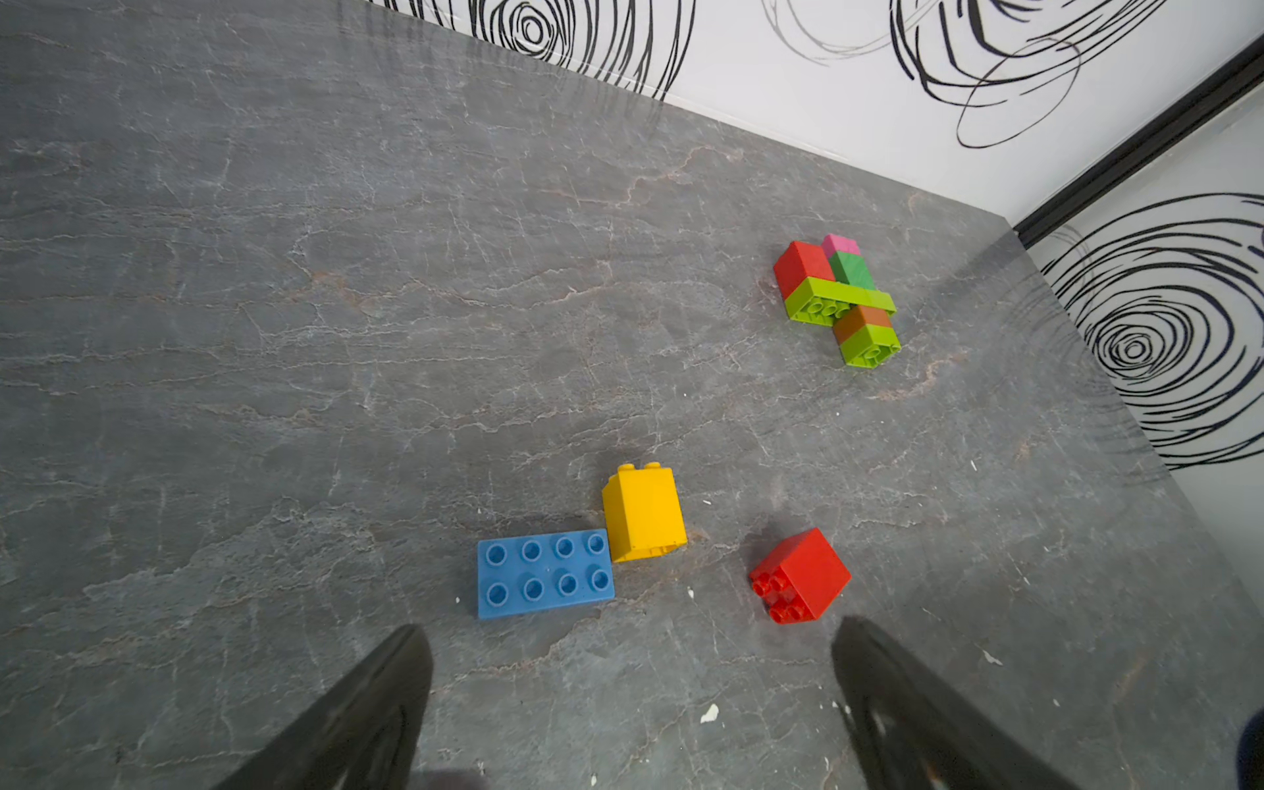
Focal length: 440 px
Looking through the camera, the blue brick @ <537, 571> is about 20.8 cm away.
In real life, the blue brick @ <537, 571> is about 6.3 cm long.
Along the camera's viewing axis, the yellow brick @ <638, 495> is 23.2 cm out.
